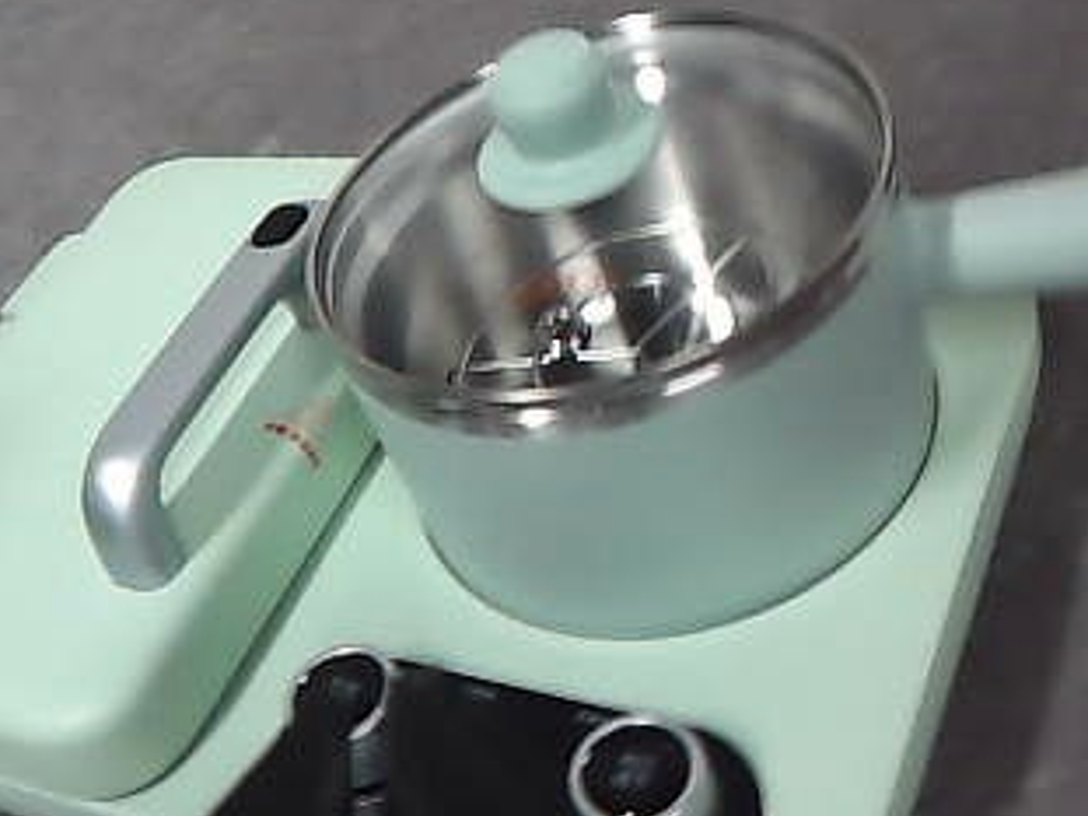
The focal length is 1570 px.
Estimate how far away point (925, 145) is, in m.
0.61
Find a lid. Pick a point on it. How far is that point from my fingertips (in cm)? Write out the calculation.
Where the fingertips would meet: pixel (373, 741), depth ≈ 12.3 cm
Lid: pixel (624, 211), depth ≈ 40.8 cm
Ahead = object depth − fingertip depth = 40.8 − 12.3 = 28.5 cm
Right of the fingertips ≈ 6.7 cm
Down from the fingertips ≈ -6.9 cm
Total distance = √(ahead² + right² + down²) = √(28.5² + 6.7² + (-6.9)²) = 30.1 cm
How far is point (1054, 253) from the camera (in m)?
0.39
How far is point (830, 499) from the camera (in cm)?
40.0
